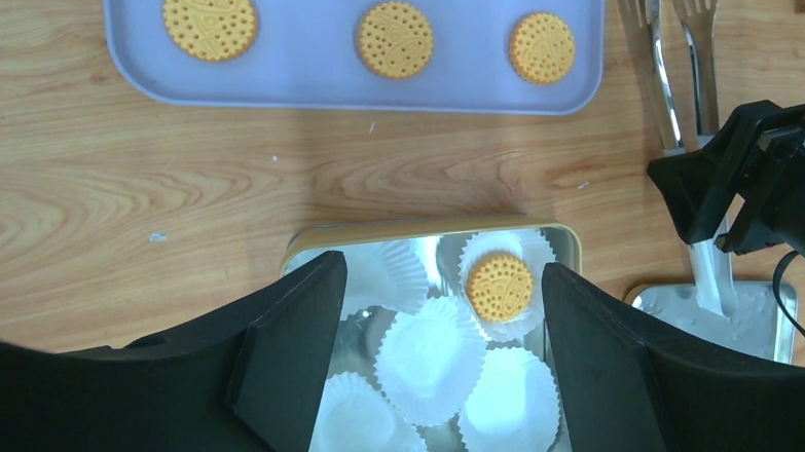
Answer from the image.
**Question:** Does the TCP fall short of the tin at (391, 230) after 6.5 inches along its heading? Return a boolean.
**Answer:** False

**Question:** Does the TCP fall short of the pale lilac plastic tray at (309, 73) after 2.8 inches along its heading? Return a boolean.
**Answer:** True

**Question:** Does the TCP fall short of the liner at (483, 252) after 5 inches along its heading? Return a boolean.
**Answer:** False

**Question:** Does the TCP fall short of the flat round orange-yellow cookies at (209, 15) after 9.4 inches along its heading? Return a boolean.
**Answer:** False

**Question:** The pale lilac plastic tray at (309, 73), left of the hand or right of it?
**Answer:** Left

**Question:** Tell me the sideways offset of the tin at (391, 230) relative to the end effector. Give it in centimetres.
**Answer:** 3.3 centimetres left

